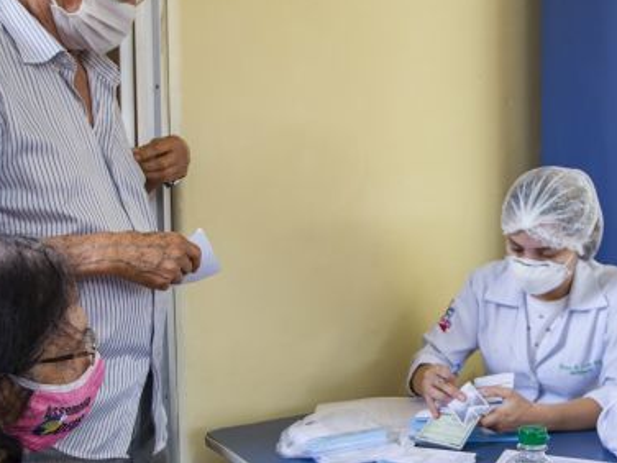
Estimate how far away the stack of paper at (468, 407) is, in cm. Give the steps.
Opposite edges: (411, 438), (512, 375)
Real size ≈ 27.2 cm
Size in pixels = √((512 − 411)² + (438 − 375)²) = 119 px
Focal length ≈ 760 px
Depth = focal length × real size ÷ size in pixels = 760 × 27.2 ÷ 119 = 173.7 cm
